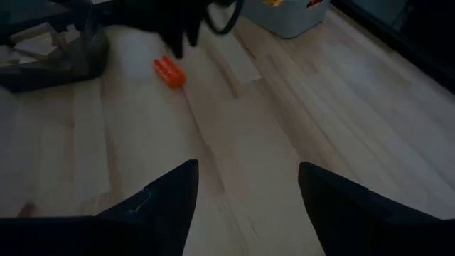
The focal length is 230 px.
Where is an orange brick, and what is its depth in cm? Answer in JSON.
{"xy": [169, 71], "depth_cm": 39.7}
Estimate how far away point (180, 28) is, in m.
0.29
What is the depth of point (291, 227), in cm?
26.3
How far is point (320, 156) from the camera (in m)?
0.31
